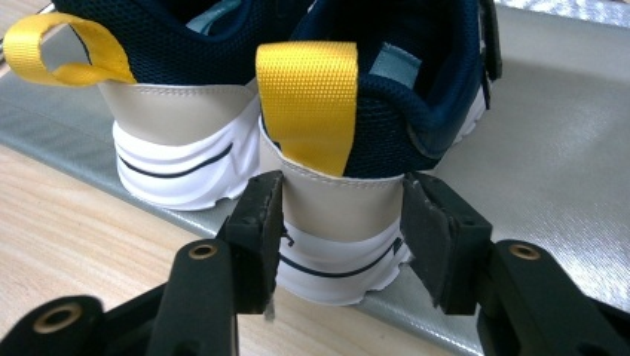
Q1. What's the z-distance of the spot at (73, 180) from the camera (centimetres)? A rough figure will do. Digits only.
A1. 19

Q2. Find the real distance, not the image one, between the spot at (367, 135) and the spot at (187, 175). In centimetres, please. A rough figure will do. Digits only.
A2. 9

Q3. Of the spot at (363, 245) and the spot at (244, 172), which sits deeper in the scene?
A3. spot at (244, 172)

